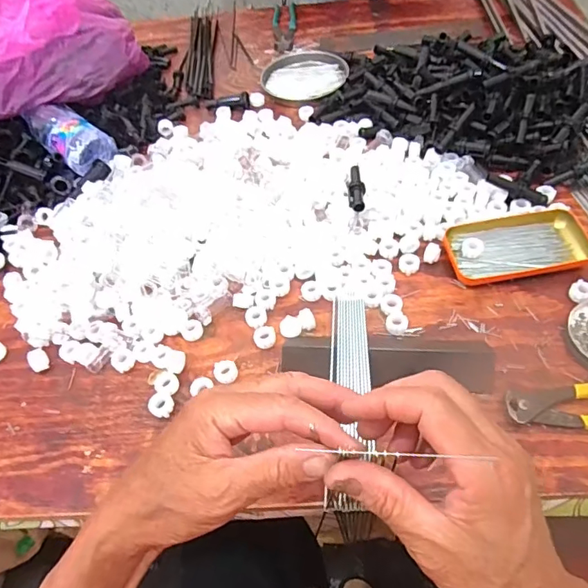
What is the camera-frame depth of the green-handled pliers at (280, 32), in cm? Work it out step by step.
Opposite edges: (284, 6), (284, 53)
Physical span across the view ≈ 8.3 cm
Span in pixels = 53 − 6 = 47 px
Focal length ≈ 490 px
Distance from the camera = focal length × physical span ÷ span in pixels = 490 × 8.3 ÷ 47 = 86.5 cm
